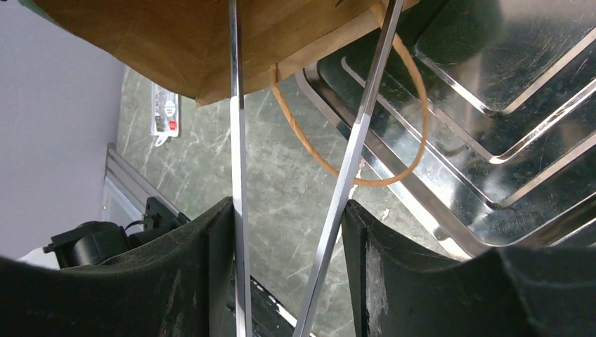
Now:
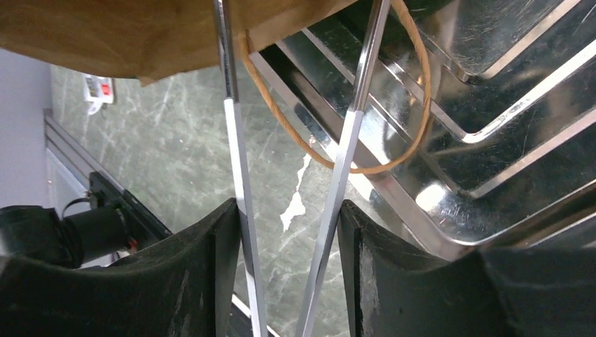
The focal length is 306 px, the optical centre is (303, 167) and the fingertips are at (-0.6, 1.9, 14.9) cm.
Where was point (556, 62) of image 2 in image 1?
[559, 101]
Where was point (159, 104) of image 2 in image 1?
[221, 137]
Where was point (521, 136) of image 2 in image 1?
[537, 157]
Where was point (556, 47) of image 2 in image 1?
[559, 90]
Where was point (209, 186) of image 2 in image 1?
[264, 206]
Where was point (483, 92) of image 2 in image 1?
[505, 124]
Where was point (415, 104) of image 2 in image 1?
[449, 134]
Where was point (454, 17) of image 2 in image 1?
[478, 69]
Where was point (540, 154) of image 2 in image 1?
[553, 170]
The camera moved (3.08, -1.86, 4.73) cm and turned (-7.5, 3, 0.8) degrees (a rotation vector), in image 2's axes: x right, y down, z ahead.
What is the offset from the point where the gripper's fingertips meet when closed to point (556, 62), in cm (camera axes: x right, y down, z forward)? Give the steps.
In image 1: (559, 101)
Lens distortion: small, but the parallax is too slight for a reliable depth
Depth ≈ 13.6 cm
Right of the camera ≈ 11.4 cm
Down from the camera ≈ -4.7 cm
Offset = (right, down, depth) − fingertips = (11.4, -4.7, 13.6) − (-0.6, 1.9, 14.9) = (12.0, -6.6, -1.3) cm
Between the fingers? no
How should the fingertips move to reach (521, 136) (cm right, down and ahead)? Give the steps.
In image 1: (537, 157)
Lens distortion: small
Without the rotation = (537, 157) rotated by (7.5, -3, -0.8) degrees = (515, 115)
Parallax in y = 115 − 136 = -21 px
Pixels from centre = 115 − 167 = -52 px
Depth = (focal length × move down − pixels from centre × move ahead) ÷ parallax = (306 × (-1.86) − (-52) × 4.73) ÷ (-21) = (-569.16 − (-245.96)) ÷ (-21) = -323.2 ÷ (-21) = 15.4 cm
Right of the camera = (x − centre x) × depth ÷ focal length = (521 − 303) × 15.4 ÷ 306 = 11.0 cm
Down from the camera = (y − centre y) × depth ÷ focal length = (136 − 167) × 15.4 ÷ 306 = -1.6 cm
Offset = (right, down, depth) − fingertips = (11.0, -1.6, 15.4) − (-0.6, 1.9, 14.9) = (11.6, -3.5, 0.5) cm
Between the fingers? no
